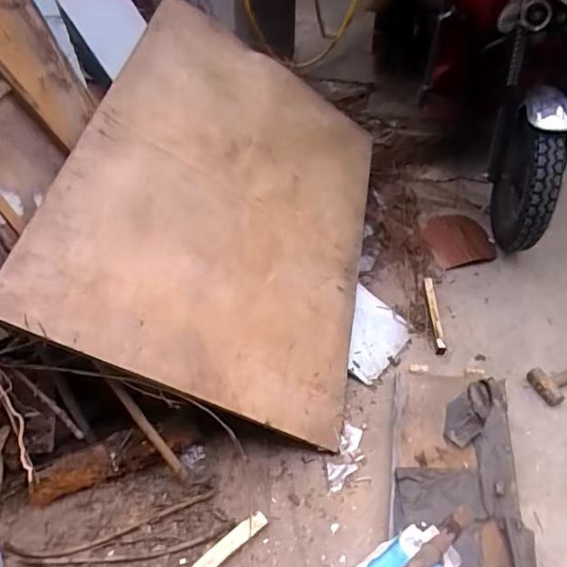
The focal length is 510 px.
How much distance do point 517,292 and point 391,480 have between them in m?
0.725

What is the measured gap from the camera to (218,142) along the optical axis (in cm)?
143.0

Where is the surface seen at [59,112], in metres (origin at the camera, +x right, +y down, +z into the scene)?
(-0.641, -0.488, 1.461)

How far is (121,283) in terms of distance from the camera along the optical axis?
3.756 feet

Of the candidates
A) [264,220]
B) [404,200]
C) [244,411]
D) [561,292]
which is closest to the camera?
[244,411]

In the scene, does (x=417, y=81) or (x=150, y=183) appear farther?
(x=417, y=81)

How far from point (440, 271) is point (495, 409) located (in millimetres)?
508

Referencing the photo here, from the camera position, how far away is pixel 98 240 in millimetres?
1167

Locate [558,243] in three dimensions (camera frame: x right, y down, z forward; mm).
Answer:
(897, -131, 1682)

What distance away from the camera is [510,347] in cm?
148.6

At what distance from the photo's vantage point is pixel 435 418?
1.324m

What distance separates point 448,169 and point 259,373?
112.3cm

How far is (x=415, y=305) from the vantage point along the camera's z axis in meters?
1.599

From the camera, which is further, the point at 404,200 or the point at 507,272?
the point at 404,200

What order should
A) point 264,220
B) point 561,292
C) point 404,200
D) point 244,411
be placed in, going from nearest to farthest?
point 244,411, point 264,220, point 561,292, point 404,200

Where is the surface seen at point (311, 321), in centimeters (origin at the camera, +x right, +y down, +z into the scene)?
(7.8, 10.5, 141.2)

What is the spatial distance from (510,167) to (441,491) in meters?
1.020

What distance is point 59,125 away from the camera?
58.12 inches

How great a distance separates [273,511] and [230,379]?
34.6cm

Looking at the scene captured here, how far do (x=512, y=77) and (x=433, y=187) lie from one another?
0.431 meters

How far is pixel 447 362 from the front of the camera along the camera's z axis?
4.837 feet

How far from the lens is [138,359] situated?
1.110m

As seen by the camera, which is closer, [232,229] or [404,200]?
[232,229]
